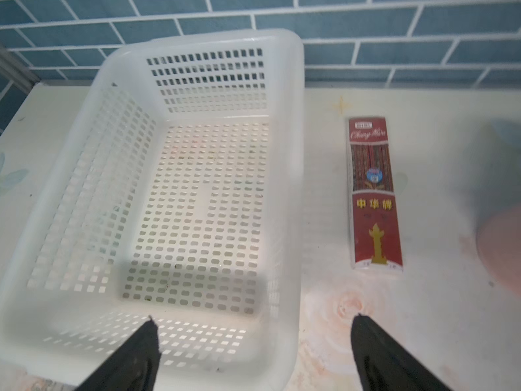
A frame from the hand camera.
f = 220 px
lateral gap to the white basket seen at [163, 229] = left 123 mm
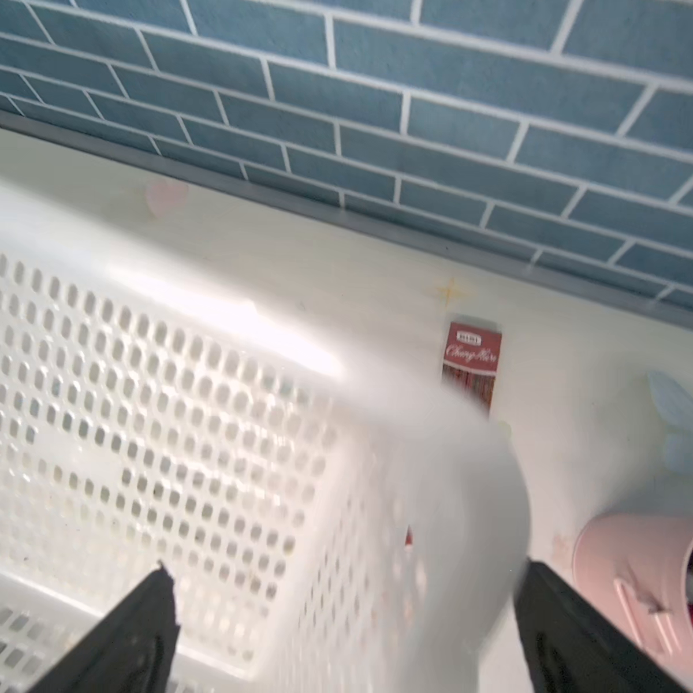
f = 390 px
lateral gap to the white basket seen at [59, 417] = left 158 mm
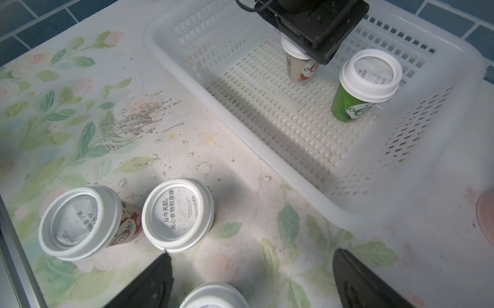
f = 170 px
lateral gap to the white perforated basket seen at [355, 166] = right 149 mm
